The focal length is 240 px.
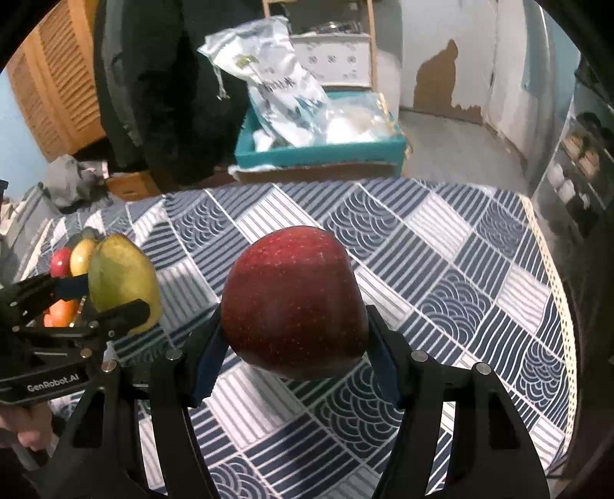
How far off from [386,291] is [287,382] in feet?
0.444

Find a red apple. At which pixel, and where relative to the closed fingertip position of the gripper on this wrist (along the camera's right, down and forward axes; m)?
[293, 301], offset (-0.002, -0.019, -0.051)

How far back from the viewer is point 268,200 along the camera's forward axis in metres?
0.298

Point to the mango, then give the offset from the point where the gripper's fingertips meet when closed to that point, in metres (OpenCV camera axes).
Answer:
(122,282), offset (-0.120, -0.013, 0.000)

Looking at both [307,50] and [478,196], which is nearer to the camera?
[478,196]

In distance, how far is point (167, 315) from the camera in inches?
9.15

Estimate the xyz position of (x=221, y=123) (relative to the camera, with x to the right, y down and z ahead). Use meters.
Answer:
(-0.196, -0.328, 0.537)

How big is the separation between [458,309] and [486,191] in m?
0.188

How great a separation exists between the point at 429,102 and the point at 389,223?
1.499m

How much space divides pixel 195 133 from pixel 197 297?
20.89 inches

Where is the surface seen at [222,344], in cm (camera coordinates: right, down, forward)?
(-3.2, 4.1, 9.3)

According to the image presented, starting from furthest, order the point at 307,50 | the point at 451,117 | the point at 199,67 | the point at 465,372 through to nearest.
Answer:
the point at 451,117 → the point at 307,50 → the point at 199,67 → the point at 465,372

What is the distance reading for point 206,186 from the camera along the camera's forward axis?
73.6 centimetres

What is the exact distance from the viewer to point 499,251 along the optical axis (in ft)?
0.722

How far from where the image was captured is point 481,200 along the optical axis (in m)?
0.253

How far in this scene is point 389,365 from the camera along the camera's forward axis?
0.238ft

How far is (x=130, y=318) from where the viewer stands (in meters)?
0.121

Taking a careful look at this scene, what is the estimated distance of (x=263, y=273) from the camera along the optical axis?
86 millimetres

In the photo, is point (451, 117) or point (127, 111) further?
point (451, 117)
